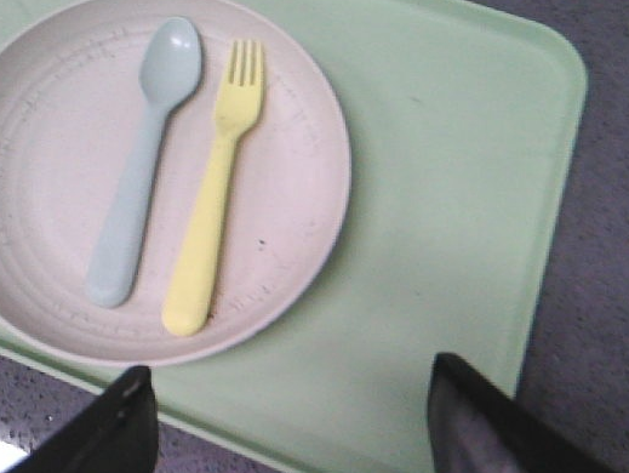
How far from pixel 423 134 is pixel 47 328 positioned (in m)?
0.214

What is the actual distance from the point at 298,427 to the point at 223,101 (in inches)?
6.84

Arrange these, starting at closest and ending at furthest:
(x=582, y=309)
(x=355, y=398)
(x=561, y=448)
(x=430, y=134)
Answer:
(x=561, y=448) → (x=355, y=398) → (x=582, y=309) → (x=430, y=134)

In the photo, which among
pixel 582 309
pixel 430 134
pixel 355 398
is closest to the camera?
pixel 355 398

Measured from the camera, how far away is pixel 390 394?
0.284m

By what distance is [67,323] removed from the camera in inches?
10.76

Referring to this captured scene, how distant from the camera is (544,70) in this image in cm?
34.3

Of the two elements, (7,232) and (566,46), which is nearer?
(7,232)

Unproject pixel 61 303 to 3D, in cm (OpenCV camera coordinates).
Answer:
(-12.1, 3.2, 28.0)

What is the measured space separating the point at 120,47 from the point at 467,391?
0.294 metres

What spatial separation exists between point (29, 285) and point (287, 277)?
123mm

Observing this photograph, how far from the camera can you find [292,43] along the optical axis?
1.029 feet

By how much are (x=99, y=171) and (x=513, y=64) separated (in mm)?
235

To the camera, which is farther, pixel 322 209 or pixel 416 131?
pixel 416 131

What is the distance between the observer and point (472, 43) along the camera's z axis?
34.7 centimetres

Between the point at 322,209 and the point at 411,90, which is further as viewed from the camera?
the point at 411,90

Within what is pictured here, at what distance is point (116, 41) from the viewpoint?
0.326m

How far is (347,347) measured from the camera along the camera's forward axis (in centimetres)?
29.0

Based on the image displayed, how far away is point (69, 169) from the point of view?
308 millimetres

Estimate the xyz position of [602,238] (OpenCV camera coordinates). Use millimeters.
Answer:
(148, 1, 317)

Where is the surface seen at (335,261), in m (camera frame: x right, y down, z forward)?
(0.010, 0.013, 0.304)

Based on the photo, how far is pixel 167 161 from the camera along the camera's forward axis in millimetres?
310
